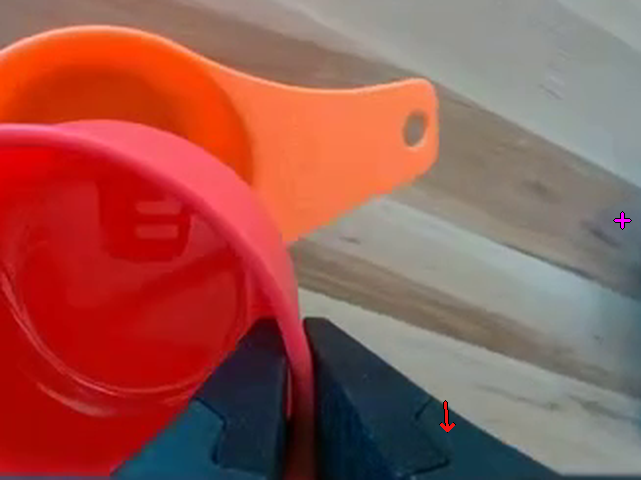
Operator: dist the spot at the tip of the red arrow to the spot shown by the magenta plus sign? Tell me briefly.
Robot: My estimate is 0.245 m.
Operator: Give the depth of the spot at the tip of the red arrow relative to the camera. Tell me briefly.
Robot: Around 0.069 m.
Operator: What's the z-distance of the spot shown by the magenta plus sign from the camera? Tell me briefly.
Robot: The depth is 0.285 m.
